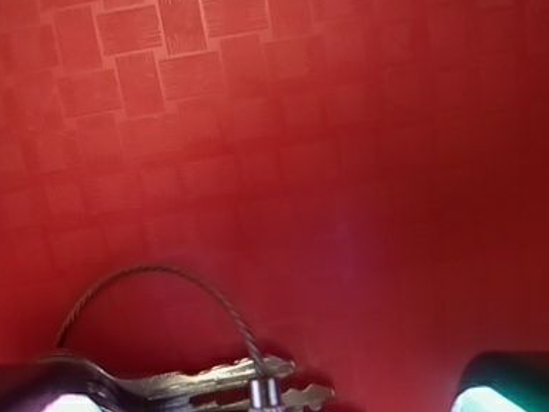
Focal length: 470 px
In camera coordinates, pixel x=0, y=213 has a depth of 7.8 cm.
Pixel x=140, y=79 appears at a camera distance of 7.5 cm.
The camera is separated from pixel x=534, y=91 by 8.0 cm.
